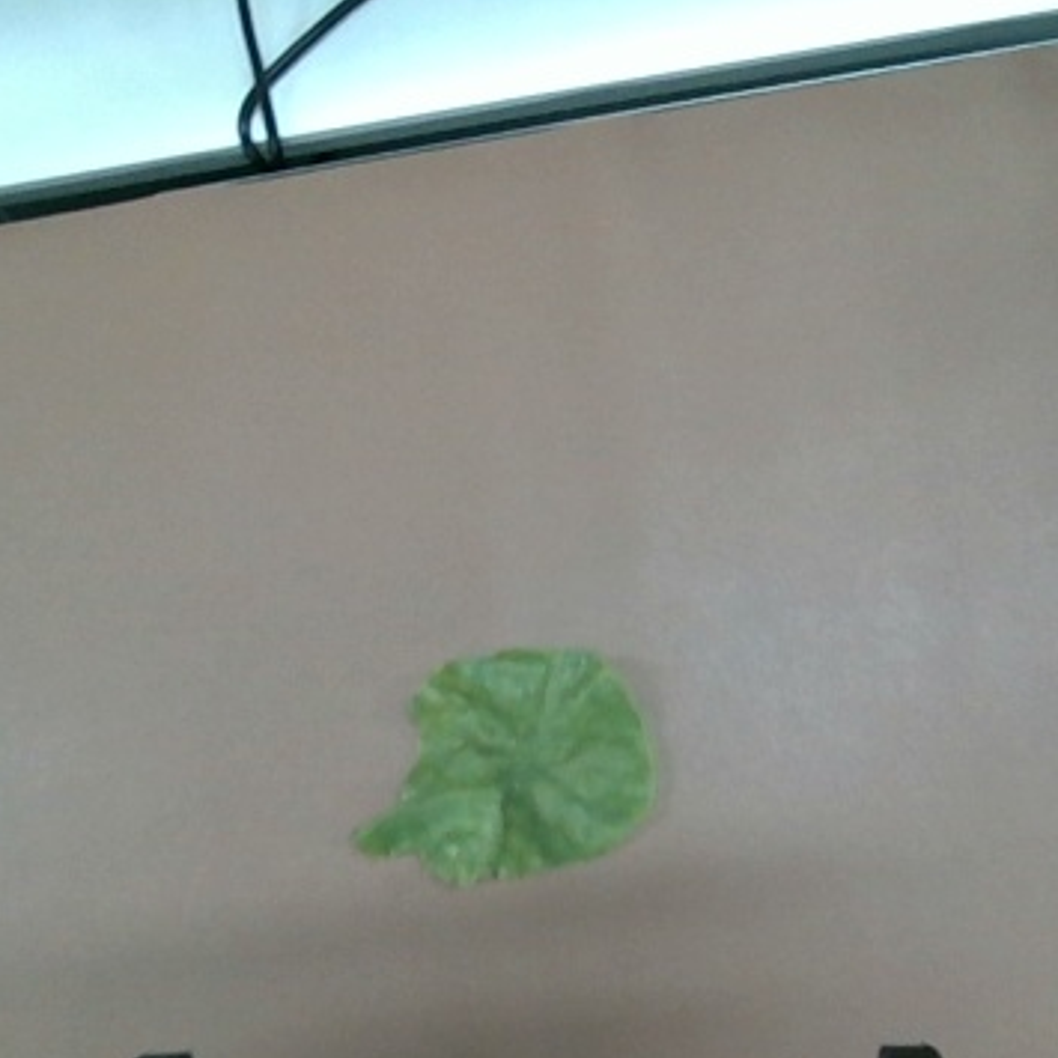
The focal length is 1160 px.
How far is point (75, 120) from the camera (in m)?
0.583
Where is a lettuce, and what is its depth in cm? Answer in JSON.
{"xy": [517, 767], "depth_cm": 53.6}
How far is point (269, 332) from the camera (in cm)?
56.9
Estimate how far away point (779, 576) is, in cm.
54.2
